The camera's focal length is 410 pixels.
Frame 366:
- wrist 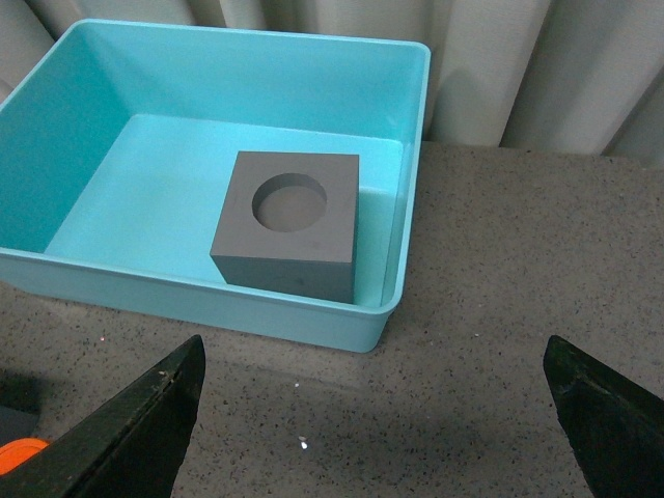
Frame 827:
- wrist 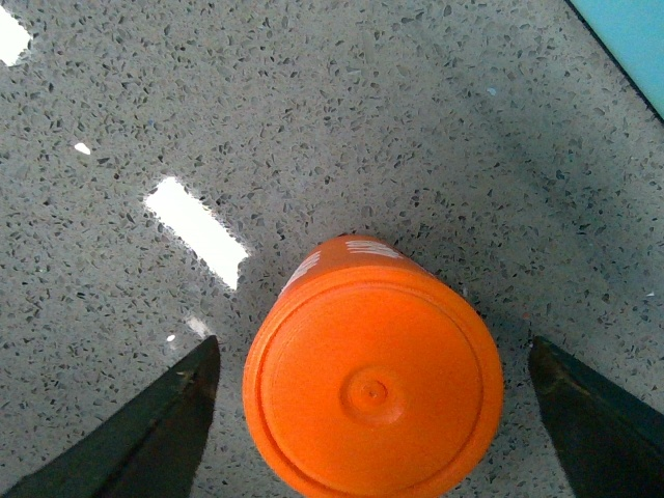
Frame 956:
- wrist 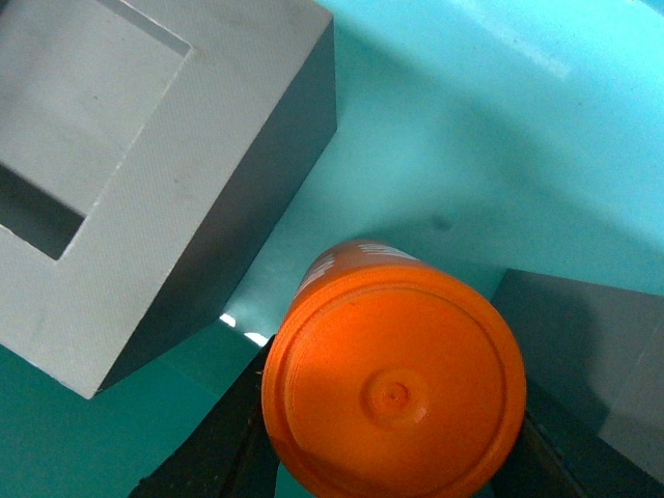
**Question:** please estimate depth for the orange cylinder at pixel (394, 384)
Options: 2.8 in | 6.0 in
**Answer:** 2.8 in

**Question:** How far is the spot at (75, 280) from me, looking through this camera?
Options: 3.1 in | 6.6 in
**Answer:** 3.1 in

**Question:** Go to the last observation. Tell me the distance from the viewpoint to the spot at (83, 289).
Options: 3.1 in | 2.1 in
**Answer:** 3.1 in

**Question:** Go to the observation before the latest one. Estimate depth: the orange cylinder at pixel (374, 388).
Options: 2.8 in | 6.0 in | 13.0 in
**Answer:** 2.8 in

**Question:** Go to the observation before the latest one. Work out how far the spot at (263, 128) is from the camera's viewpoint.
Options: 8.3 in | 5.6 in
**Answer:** 5.6 in

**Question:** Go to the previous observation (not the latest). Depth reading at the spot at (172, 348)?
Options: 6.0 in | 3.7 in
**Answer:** 6.0 in

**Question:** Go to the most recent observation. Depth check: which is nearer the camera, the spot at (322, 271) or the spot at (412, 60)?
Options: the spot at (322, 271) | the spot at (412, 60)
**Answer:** the spot at (322, 271)

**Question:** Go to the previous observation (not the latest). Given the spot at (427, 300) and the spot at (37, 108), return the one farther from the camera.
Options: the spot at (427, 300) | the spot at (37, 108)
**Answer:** the spot at (37, 108)

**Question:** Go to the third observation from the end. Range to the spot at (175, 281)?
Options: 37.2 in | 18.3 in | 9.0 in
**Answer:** 9.0 in

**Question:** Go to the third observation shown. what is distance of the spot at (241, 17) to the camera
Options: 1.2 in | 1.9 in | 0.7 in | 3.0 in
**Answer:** 3.0 in

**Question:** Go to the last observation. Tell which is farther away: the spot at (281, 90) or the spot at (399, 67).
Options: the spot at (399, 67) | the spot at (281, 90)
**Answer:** the spot at (399, 67)

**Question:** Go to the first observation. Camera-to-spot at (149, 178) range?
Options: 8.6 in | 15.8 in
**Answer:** 15.8 in

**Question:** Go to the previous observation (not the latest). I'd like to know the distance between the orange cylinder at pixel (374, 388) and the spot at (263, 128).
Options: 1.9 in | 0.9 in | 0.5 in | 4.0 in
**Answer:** 4.0 in

